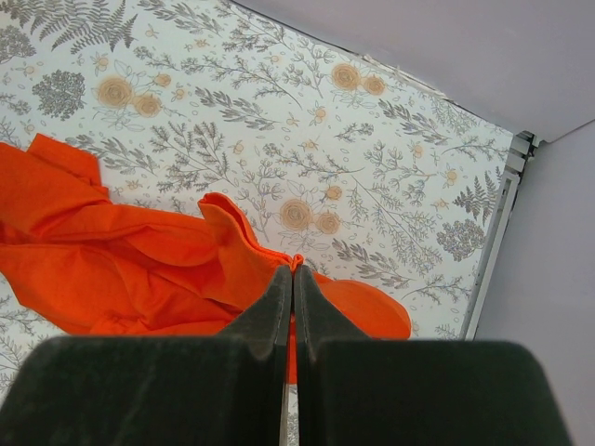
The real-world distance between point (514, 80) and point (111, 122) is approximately 49.7 centimetres.
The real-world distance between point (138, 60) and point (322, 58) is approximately 23.3 centimetres.
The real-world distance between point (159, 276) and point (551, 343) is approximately 41.0 centimetres.
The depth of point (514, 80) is 45.4 centimetres.
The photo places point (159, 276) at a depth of 36.2 centimetres.
